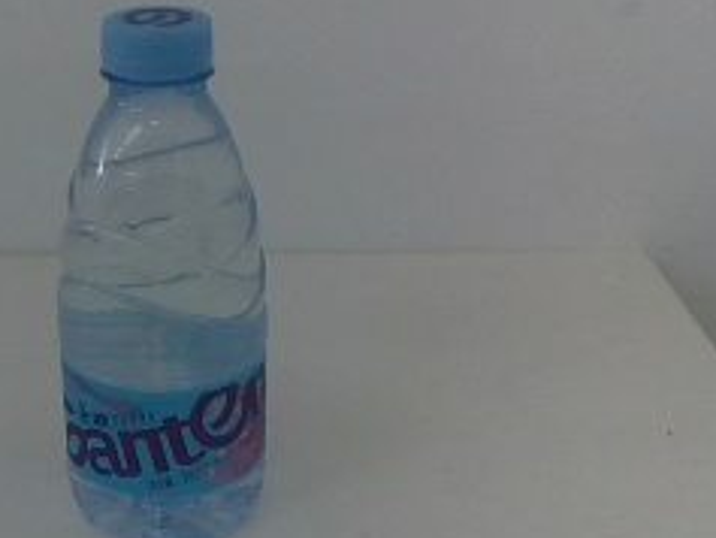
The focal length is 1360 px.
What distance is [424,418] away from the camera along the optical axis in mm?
528

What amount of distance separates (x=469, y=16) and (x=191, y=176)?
25.5 cm

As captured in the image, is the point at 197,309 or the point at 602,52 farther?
the point at 602,52

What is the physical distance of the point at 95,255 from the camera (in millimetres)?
400

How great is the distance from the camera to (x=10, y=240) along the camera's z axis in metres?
0.637

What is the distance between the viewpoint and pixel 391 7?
61.3cm

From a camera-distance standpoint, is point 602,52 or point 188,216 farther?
point 602,52

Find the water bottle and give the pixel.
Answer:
(167, 294)

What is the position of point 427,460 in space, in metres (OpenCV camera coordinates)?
(0.025, 0.069, 0.500)

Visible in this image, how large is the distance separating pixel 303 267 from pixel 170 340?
0.251 meters

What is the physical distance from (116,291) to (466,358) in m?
0.213

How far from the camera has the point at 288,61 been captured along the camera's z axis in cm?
61.7

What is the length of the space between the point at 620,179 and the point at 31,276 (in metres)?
0.274

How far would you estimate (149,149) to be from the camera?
39.3cm

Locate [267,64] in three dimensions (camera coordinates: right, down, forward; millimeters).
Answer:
(-40, -91, 616)

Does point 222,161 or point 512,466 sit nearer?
point 222,161

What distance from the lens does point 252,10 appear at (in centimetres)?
60.5

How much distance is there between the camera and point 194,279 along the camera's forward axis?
401 mm
